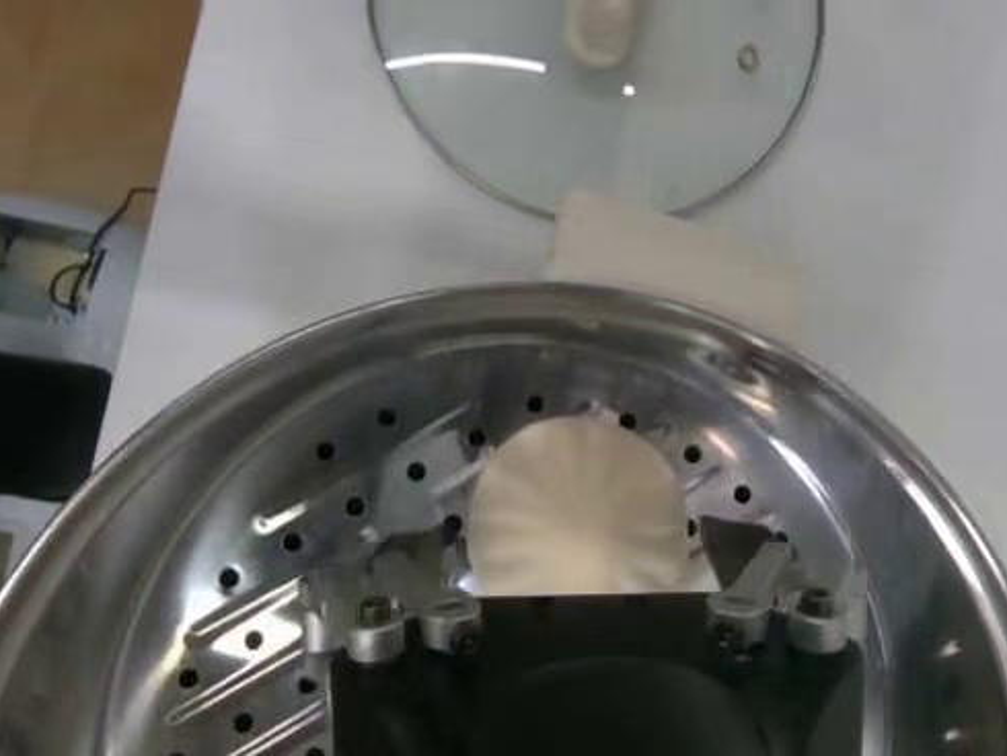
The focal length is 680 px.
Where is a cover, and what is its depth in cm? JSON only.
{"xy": [516, 85], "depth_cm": 41.2}
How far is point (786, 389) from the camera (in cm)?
19.8
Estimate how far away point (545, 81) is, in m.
0.413
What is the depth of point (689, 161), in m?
0.421
